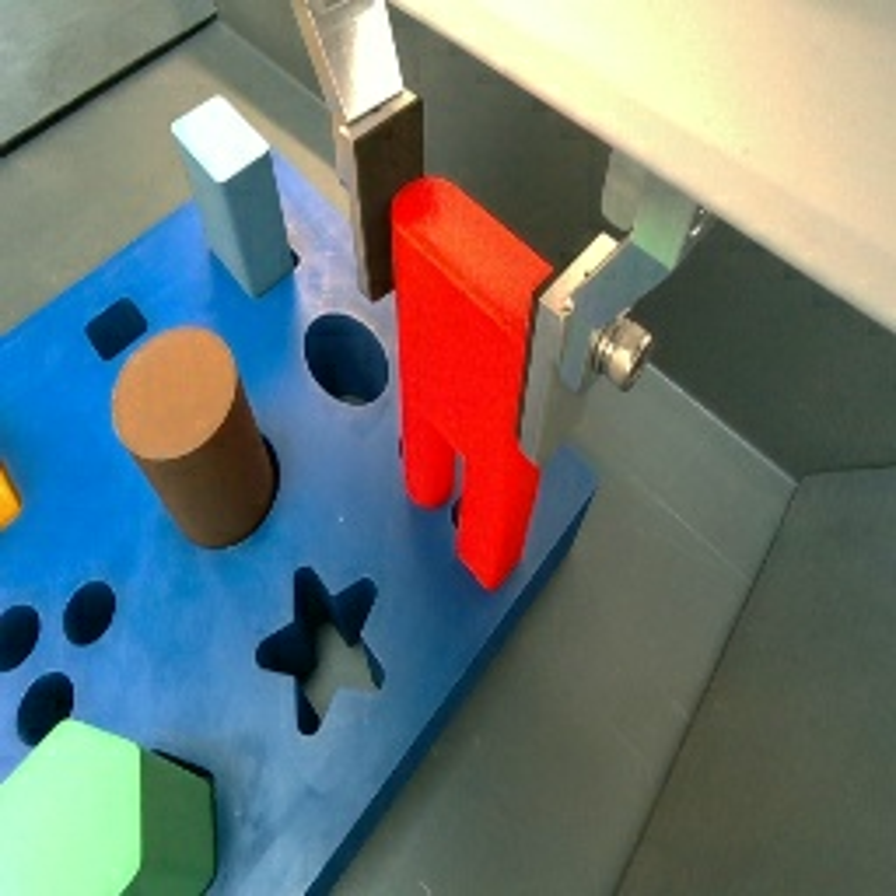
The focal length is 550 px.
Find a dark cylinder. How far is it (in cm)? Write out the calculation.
Pixel: (183, 411)
Endpoints: (139, 460), (253, 417)
Size in the image = √((253 − 139)² + (460 − 417)²) = 122 px
True size ≈ 3.8 cm
Depth = focal length × true size ÷ size in the image = 550 × 3.8 ÷ 122 = 17.1 cm
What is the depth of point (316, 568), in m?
0.208
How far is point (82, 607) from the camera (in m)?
0.207
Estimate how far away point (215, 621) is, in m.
0.199
